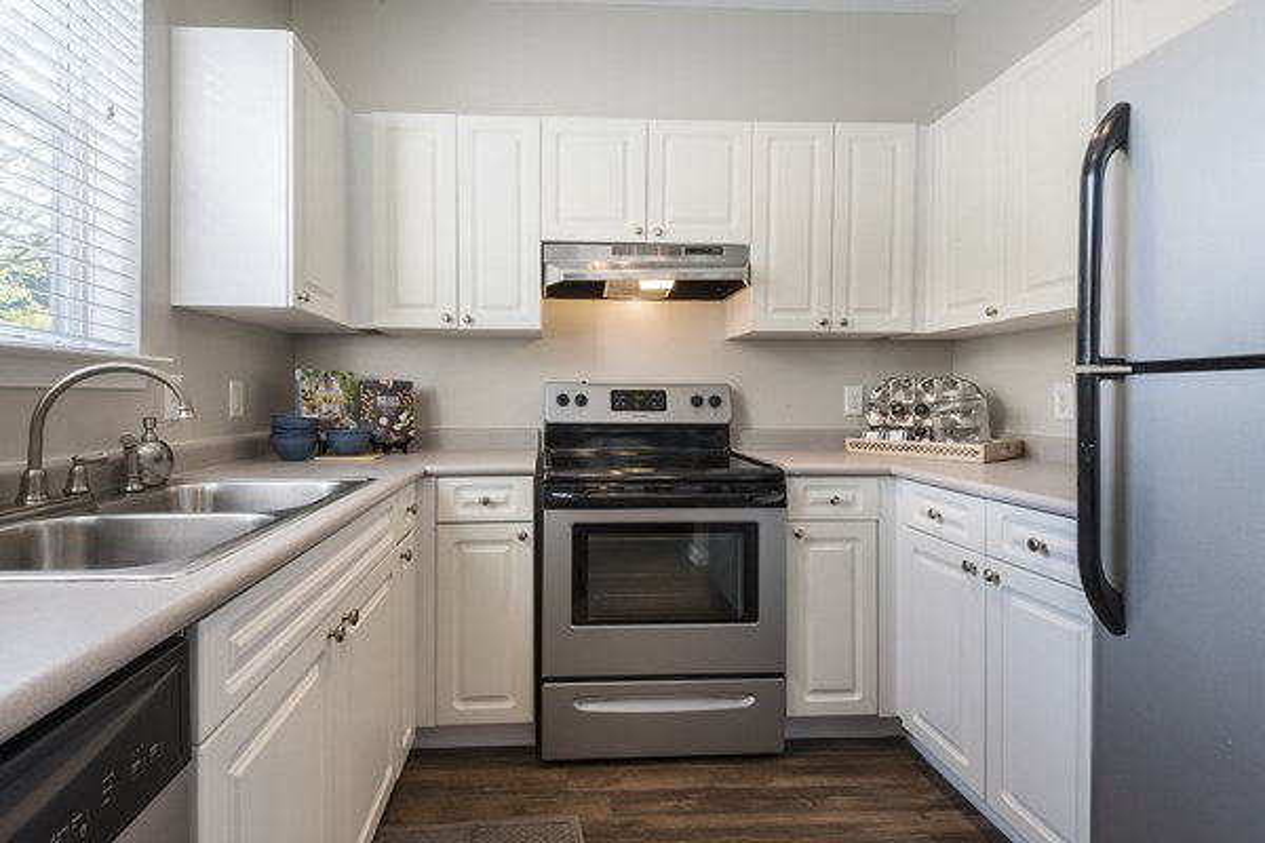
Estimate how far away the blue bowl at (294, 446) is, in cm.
208.6
